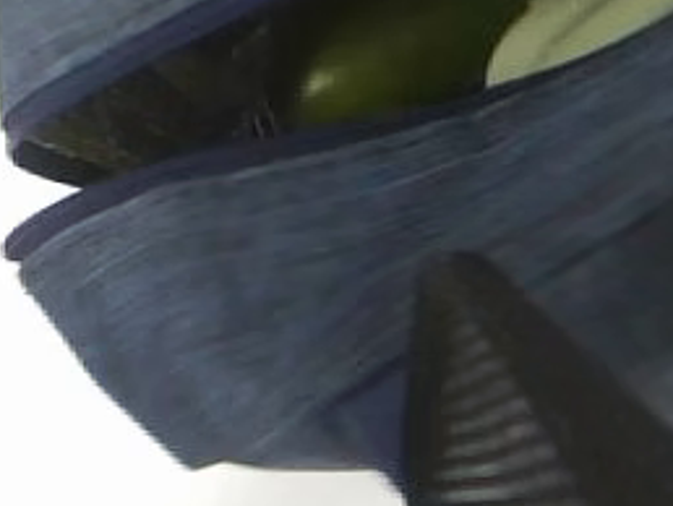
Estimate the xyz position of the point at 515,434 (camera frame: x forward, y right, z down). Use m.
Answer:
(0.094, 0.012, 0.012)

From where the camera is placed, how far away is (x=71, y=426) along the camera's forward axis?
384mm

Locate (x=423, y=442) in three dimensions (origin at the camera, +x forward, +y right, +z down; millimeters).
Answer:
(116, 7, 16)

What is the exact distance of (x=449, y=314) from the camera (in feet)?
0.353

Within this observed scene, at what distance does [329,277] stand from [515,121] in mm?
37

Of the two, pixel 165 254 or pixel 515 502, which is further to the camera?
pixel 165 254

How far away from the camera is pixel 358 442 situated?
0.201 meters

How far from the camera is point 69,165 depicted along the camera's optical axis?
26.4 cm

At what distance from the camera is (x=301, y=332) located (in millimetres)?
201

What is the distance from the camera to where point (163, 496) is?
373 millimetres

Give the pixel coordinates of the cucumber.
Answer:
(400,32)

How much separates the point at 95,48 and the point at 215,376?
6.0 cm

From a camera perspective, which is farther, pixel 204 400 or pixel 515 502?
pixel 204 400

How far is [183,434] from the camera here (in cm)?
20.8

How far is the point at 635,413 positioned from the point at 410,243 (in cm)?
11.0

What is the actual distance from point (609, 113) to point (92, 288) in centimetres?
8.8

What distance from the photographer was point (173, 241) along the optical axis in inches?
8.33
